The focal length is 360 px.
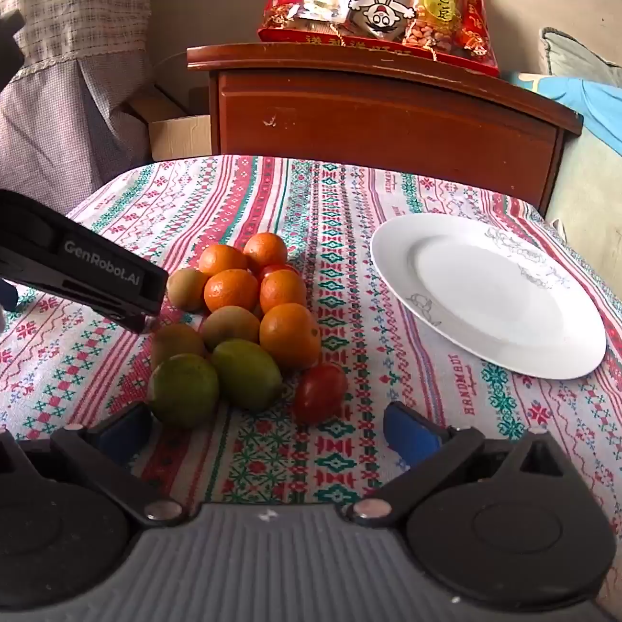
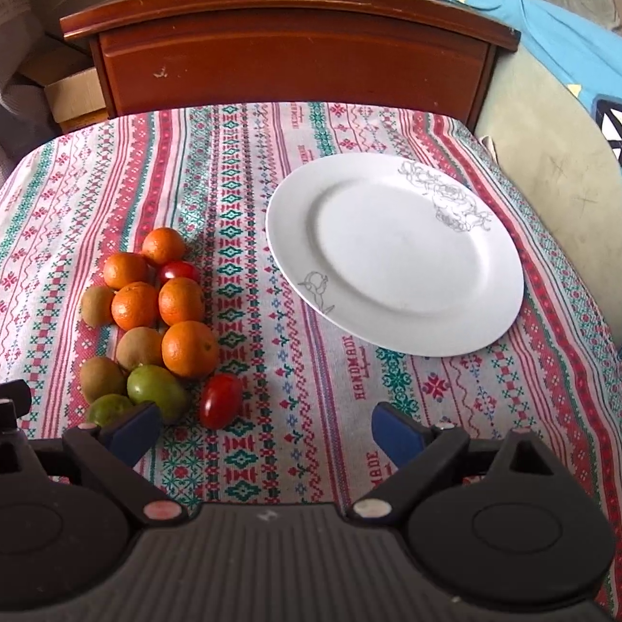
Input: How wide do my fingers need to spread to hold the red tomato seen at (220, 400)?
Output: I'd say 2.2 cm.
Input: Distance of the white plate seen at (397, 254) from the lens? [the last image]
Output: I'd say 24.4 cm.
